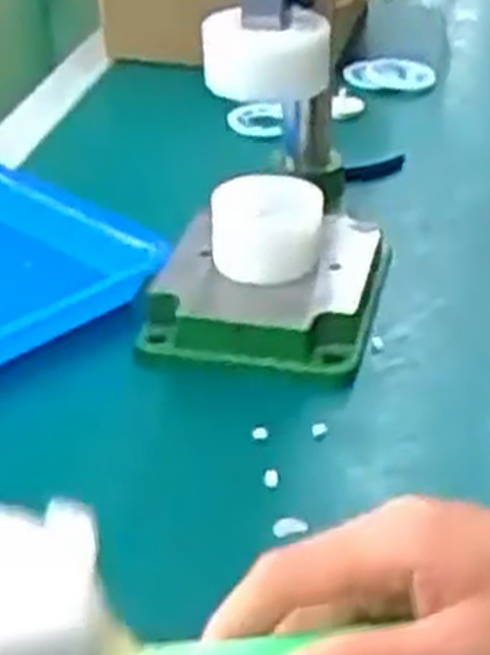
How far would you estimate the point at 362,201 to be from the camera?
0.76m

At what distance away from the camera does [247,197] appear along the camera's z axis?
0.62 metres

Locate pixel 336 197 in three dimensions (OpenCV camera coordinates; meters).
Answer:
(0.056, -0.078, 0.709)

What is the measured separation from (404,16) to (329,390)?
2.187 ft

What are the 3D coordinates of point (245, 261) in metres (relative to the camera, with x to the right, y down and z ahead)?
(0.000, -0.035, 0.618)

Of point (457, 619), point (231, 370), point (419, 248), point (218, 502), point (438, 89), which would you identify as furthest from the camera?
point (438, 89)

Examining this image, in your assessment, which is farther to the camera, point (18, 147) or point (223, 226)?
point (18, 147)

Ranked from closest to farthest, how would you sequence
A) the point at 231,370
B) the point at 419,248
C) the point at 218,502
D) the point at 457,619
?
the point at 457,619 → the point at 218,502 → the point at 231,370 → the point at 419,248

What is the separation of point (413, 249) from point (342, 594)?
0.41 m

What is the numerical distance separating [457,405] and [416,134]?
1.173 feet

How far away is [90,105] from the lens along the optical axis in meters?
0.94

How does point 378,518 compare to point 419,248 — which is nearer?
point 378,518

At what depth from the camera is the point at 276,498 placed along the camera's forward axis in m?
0.54

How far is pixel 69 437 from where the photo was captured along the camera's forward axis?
0.57 metres

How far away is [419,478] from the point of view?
1.805ft

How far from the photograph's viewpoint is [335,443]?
1.831 feet

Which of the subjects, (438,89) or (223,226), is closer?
(223,226)

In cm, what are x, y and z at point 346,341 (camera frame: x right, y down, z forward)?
(5.3, 0.7, 60.4)

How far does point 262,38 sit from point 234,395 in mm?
175

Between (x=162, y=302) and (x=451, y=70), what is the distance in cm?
46.8

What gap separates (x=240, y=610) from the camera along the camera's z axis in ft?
1.16

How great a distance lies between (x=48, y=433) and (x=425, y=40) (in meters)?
0.77

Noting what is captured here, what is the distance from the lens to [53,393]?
594 millimetres
